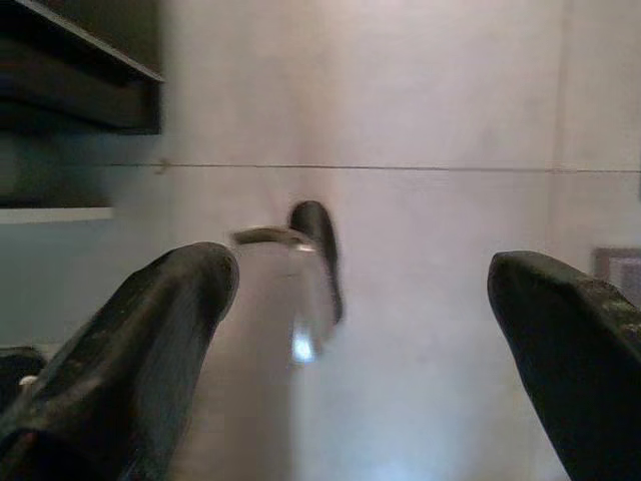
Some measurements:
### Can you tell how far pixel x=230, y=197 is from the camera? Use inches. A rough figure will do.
25 inches.

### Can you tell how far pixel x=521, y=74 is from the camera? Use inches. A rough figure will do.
22 inches.

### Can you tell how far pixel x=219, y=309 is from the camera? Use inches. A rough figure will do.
4 inches.

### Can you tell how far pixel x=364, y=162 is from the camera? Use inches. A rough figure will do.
24 inches.

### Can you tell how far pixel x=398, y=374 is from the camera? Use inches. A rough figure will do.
25 inches.

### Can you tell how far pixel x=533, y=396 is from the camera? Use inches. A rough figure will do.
3 inches.

